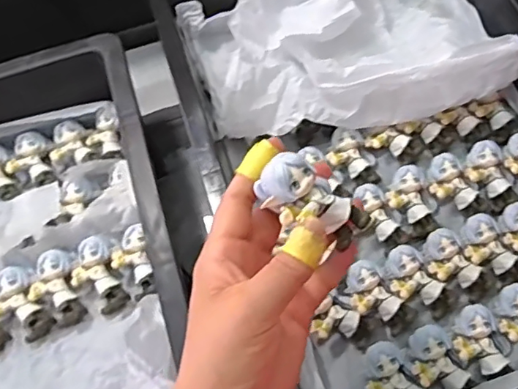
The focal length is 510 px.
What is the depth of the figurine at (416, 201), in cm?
44.6
